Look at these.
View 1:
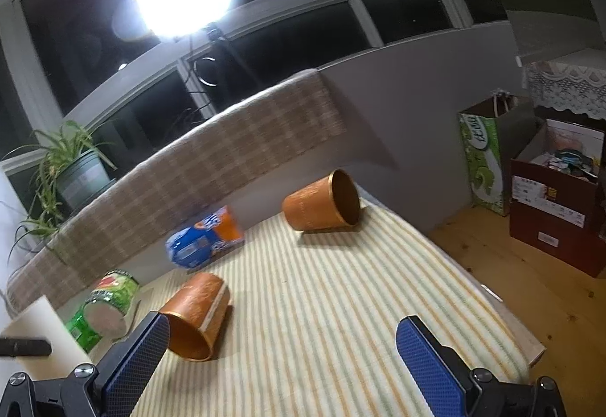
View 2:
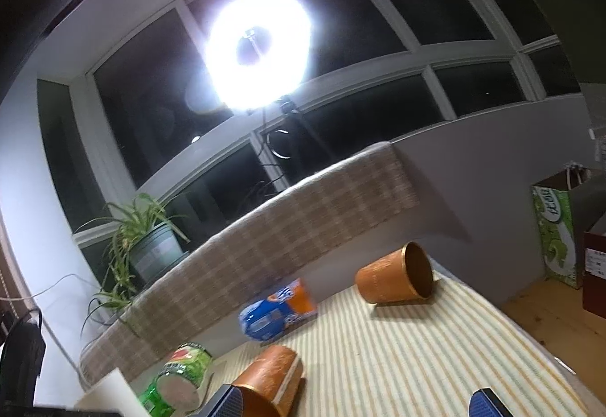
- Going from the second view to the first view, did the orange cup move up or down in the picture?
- Up.
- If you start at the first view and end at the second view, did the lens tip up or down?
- Up.
